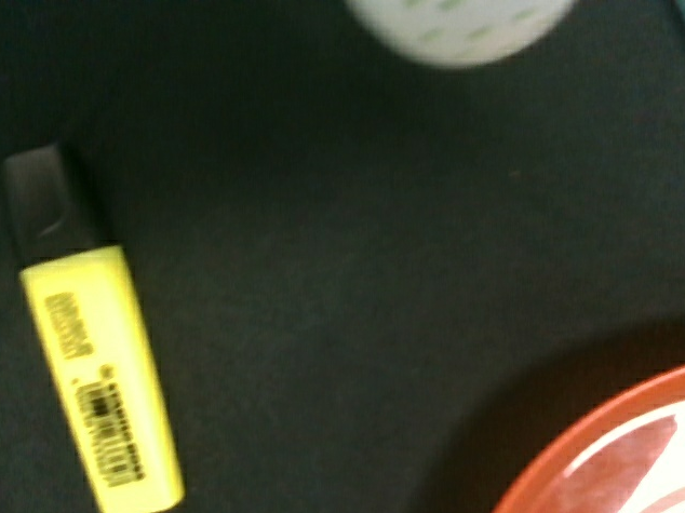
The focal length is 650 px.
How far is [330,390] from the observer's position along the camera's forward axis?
7.50 inches

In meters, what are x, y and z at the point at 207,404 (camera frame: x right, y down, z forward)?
(-0.039, 0.043, 0.191)

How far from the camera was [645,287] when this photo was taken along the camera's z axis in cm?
18.8

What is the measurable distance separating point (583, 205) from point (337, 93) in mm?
78

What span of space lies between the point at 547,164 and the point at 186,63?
0.355ft

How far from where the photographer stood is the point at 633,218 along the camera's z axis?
7.40 inches

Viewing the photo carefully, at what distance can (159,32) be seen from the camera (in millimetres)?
193

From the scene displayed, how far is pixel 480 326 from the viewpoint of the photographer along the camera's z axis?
0.19m

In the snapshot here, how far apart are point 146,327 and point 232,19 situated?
9.3 cm

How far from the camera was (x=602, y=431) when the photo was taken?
178mm

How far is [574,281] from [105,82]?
147mm

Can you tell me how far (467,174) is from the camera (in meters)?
0.19

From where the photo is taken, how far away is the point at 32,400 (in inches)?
7.60

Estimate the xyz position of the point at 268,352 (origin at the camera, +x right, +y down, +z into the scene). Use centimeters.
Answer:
(-2.2, 2.8, 19.1)

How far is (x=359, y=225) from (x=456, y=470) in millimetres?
76

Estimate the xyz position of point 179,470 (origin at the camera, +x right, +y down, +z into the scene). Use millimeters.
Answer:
(-47, 62, 191)

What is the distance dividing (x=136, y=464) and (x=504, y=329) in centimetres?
10.9

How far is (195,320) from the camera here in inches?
7.55
